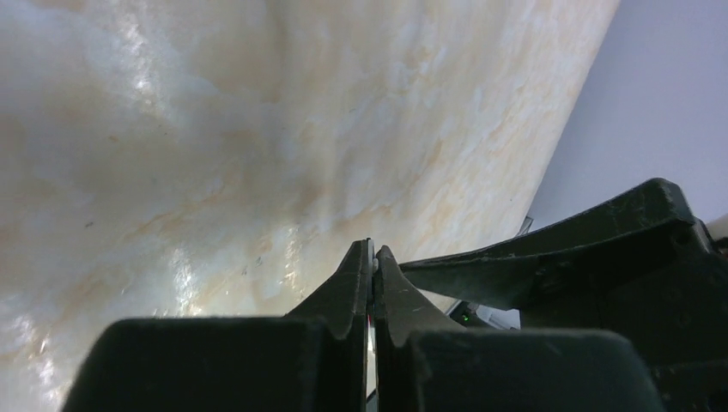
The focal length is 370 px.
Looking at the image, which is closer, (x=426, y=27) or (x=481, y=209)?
(x=426, y=27)

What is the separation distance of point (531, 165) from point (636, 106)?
0.215 meters

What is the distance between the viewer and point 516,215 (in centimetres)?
58.9

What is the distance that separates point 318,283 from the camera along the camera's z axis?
203mm

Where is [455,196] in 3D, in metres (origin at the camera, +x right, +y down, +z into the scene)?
(0.072, -0.008, 0.314)

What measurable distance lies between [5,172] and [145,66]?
1.47 inches

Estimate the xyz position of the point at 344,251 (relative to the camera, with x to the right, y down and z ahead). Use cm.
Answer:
(-1.4, 2.5, 20.9)

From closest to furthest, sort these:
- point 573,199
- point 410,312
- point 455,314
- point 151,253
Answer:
point 410,312, point 151,253, point 455,314, point 573,199

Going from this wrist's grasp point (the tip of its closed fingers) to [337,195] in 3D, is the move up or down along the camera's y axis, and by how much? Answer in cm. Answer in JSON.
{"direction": "up", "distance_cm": 2.4}

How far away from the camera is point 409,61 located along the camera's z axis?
6.90 inches

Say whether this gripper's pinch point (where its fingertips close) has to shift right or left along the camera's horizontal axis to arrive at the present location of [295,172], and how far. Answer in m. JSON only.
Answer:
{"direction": "left", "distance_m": 0.030}

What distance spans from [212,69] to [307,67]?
36mm

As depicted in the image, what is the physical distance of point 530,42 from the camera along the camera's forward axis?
0.949 ft

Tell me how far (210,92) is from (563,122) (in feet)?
1.841

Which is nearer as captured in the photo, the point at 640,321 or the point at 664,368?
the point at 664,368

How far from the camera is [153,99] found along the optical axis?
0.095m

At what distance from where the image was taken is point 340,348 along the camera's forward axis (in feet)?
0.140

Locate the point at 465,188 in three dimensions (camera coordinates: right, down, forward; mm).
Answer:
(84, -16, 327)

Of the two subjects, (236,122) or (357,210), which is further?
(357,210)

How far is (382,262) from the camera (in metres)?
0.121

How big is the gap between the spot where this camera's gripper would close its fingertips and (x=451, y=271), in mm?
50

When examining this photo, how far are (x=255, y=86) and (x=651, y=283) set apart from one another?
0.164 metres

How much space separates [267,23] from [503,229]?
0.514 m

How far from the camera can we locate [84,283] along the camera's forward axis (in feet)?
0.335

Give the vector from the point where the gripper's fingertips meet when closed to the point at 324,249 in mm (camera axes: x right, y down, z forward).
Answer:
(-24, 3, 42)

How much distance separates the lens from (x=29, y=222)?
86 mm

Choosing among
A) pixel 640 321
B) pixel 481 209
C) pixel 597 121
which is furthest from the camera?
pixel 597 121
